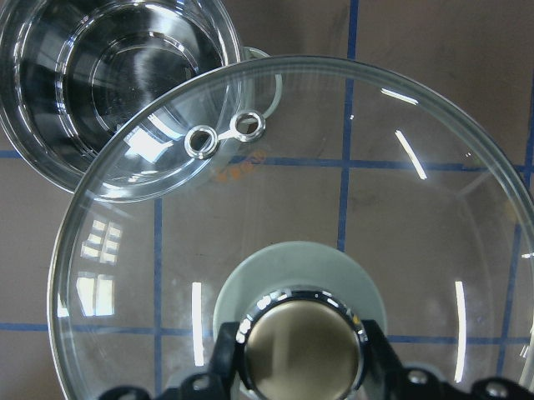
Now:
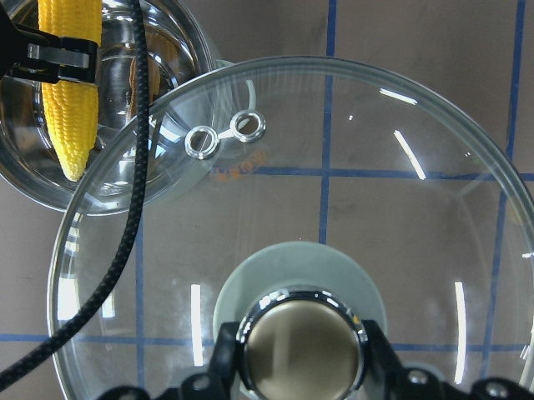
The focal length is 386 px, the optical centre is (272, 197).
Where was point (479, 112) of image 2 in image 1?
[500, 104]
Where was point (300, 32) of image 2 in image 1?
[322, 23]
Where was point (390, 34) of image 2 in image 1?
[412, 25]
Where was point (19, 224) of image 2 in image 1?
[37, 213]
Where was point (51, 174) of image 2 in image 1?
[75, 161]
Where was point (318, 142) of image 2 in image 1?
[340, 132]
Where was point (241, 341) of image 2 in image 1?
moved
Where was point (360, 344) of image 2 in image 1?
on the gripper
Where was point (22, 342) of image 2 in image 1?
[39, 332]
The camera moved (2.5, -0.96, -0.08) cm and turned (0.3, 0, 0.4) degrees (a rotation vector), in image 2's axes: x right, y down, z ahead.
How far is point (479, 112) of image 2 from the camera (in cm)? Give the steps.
In image 1: (500, 104)
Lens distortion: small
Without the rotation = (500, 104) rotated by (-0.3, 0, -0.4) degrees = (499, 105)
Parallax in x = 499 − 479 = 20 px
Pixels from centre = 499 − 272 = 227 px
Depth = (focal length × move right − pixels from centre × move ahead) ÷ parallax = (386 × 2.5 − 227 × (-0.08)) ÷ 20 = (965 − (-18.16)) ÷ 20 = 983.16 ÷ 20 = 49.2 cm
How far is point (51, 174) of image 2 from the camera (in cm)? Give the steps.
In image 1: (75, 161)
Lens distortion: small
Without the rotation = (75, 161) rotated by (-0.3, 0, -0.4) degrees = (75, 164)
Parallax in x = 75 − 51 = 24 px
Pixels from centre = 75 − 272 = -197 px
Depth = (focal length × move right − pixels from centre × move ahead) ÷ parallax = (386 × 2.5 − (-197) × (-0.08)) ÷ 24 = (965 − 15.76) ÷ 24 = 949.24 ÷ 24 = 39.6 cm
